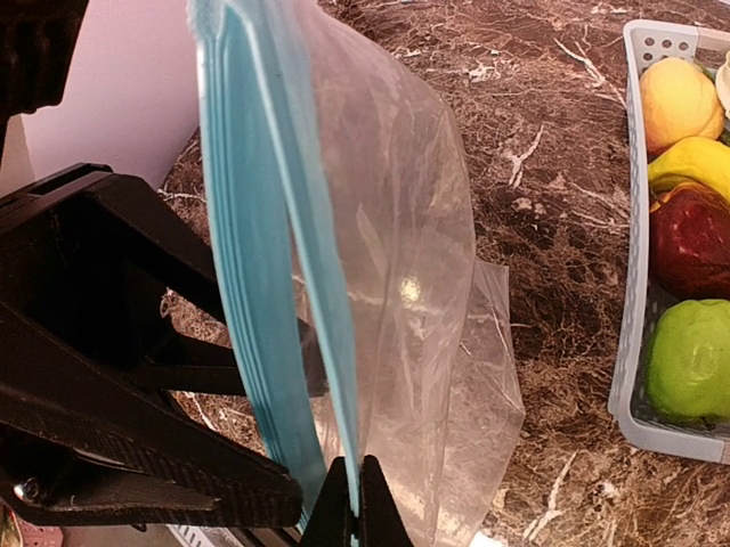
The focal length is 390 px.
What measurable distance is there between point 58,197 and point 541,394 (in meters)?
0.281

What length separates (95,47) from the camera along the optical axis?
0.404 meters

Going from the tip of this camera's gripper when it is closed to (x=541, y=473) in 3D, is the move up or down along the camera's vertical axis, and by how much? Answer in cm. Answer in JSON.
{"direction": "down", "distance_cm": 8.5}

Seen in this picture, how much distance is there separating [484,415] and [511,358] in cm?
4.5

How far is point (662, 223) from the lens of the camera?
0.181m

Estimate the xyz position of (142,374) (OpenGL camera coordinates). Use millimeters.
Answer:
(-62, -29, -100)

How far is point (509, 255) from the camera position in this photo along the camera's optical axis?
0.928 ft

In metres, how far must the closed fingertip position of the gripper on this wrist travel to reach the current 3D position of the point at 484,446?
0.190

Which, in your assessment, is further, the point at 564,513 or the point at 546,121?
the point at 546,121

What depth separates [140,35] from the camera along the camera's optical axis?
1.457 feet

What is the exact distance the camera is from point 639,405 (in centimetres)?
20.4

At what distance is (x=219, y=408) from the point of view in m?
0.357

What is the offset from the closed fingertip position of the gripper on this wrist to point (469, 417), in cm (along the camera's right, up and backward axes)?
(8.1, -5.0, -16.4)

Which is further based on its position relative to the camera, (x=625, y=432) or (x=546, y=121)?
(x=546, y=121)

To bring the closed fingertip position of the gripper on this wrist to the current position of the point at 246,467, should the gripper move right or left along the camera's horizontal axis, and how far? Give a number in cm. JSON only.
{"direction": "left", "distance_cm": 1.8}

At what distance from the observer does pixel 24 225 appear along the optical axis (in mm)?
64

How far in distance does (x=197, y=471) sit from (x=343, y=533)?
2.9cm

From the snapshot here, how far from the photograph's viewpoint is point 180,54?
0.499m

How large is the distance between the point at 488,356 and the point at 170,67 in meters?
0.581

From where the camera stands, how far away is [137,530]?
0.355 m

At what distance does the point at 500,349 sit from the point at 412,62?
12.66 inches

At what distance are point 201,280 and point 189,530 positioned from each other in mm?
386

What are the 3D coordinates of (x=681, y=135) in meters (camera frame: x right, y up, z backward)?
(0.229, 0.098, -0.195)

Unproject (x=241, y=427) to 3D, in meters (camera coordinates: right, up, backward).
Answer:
(-0.107, -0.145, -0.339)

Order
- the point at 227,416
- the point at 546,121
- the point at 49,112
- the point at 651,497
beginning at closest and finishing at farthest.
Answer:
the point at 651,497 < the point at 546,121 < the point at 227,416 < the point at 49,112

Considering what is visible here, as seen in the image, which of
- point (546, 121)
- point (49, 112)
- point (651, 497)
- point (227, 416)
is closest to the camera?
point (651, 497)

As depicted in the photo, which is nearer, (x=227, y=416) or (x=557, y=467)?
(x=557, y=467)
